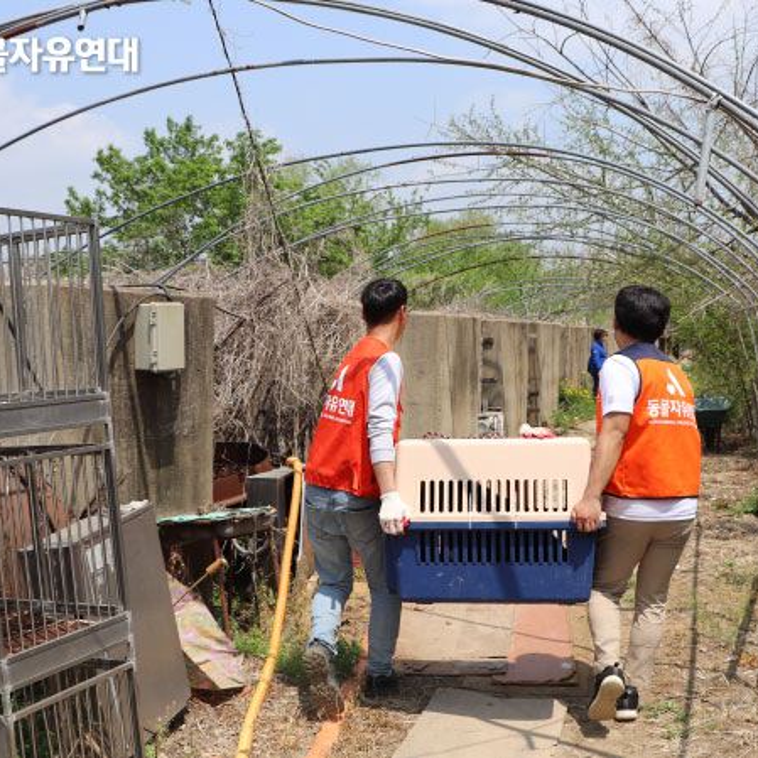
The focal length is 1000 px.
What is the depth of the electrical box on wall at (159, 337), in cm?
552.7
